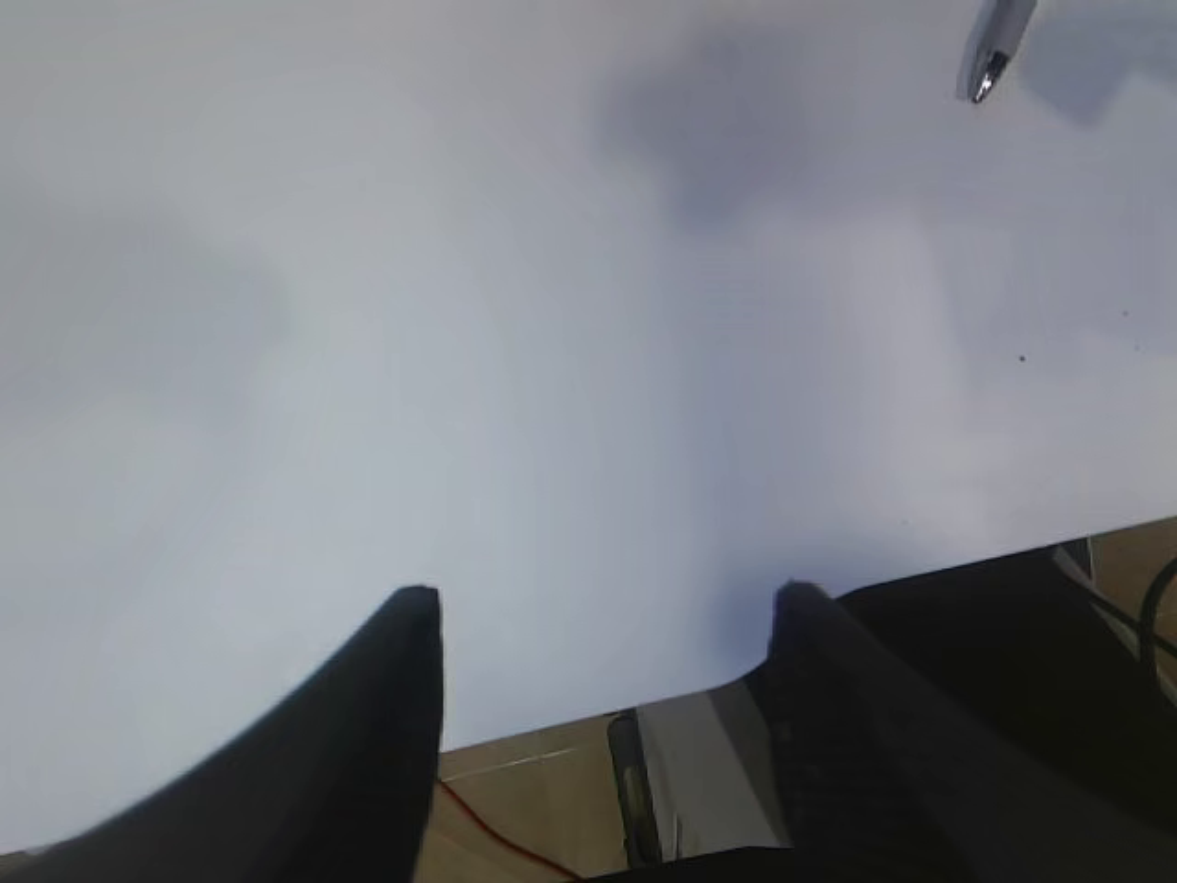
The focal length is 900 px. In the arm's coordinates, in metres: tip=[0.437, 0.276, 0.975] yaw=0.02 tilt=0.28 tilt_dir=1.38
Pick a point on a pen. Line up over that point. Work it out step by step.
Pen: pixel (1003, 32)
Going straight down, the gripper lands at: (563, 445)
Gap right in the picture ≈ 0.147 m
Gap up in the picture ≈ 0.142 m
Picture right, in the arm's axes = (cos(yaw), sin(yaw)) = (cos(0.02), sin(0.02)) = (1.000, 0.020)
Picture up, in the arm's axes = (-sin(yaw), cos(yaw)) = (-0.020, 1.000)
Move = gap right × picture right + gap up × picture up = 0.147 × (1.000, 0.020) + 0.142 × (-0.020, 1.000) = (0.144, 0.145) m
Target = tip + move = (0.437, 0.276) + (0.144, 0.145) = (0.581, 0.421) m
Length of the move = √(0.144² + 0.145²) = 0.204 m
Lined up to begin with (within 0.02 m)? 0.204 ≥ 0.02, so no
